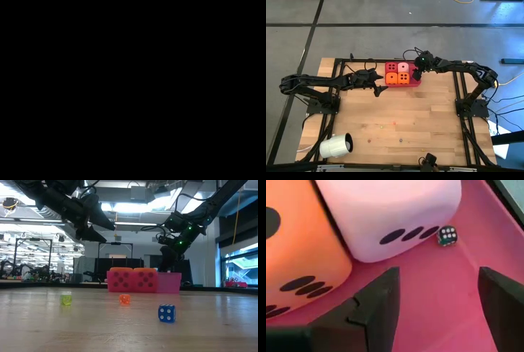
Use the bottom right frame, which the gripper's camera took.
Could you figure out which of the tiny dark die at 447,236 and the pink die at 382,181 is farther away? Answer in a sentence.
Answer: My answer is the tiny dark die.
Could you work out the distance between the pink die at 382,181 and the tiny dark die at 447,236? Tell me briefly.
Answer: Looks like 9 cm.
